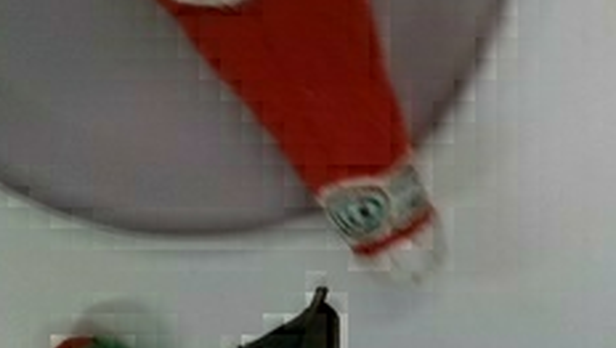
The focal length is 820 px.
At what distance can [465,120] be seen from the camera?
29.0 centimetres

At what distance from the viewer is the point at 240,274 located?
29.5 cm

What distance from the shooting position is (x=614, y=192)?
0.280 metres

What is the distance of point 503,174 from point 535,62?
0.140 ft

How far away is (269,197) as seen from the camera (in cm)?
29.3

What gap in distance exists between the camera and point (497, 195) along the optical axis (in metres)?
0.285

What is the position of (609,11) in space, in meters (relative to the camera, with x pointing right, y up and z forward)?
(0.109, 0.059, 0.292)

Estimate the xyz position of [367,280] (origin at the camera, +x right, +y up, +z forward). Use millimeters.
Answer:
(21, -37, 289)

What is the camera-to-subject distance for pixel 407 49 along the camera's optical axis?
294 mm

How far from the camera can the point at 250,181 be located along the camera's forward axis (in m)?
0.294

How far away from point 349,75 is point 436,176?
6.0 centimetres

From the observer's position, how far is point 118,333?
0.296m

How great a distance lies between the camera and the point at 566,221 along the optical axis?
28.0 cm

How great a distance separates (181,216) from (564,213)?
0.442 feet

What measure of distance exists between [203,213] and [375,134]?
0.250ft

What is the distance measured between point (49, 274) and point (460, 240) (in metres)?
0.145

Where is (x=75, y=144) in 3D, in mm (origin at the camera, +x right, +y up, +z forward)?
(-83, 10, 302)

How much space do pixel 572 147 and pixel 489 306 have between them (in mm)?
64
